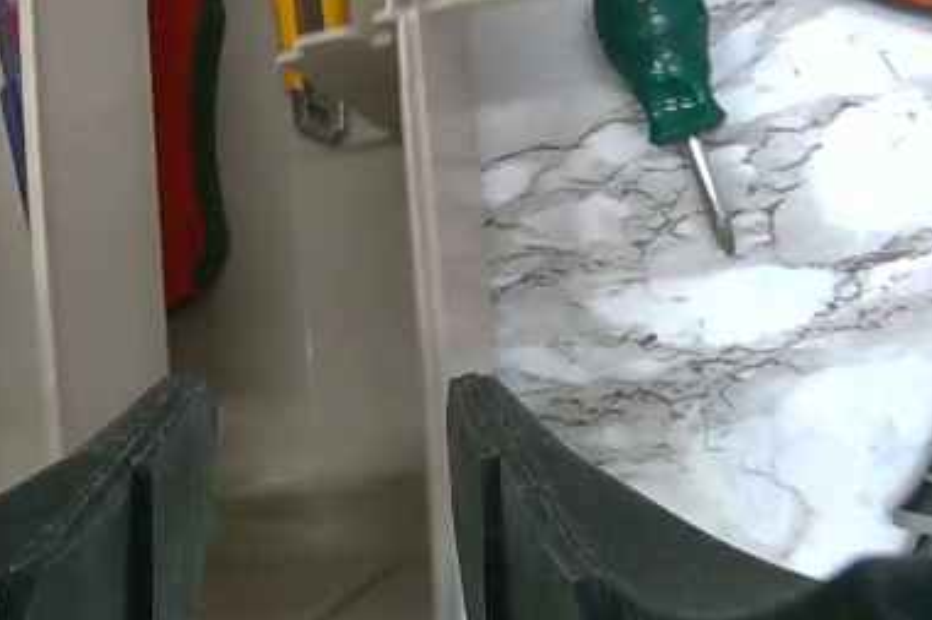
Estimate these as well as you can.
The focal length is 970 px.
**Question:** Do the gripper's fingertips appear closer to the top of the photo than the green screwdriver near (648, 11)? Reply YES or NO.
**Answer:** NO.

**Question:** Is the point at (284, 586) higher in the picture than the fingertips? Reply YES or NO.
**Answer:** NO.

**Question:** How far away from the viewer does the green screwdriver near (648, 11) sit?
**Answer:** About 0.294 m from the camera.

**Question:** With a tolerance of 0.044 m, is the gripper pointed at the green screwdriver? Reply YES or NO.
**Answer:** NO.

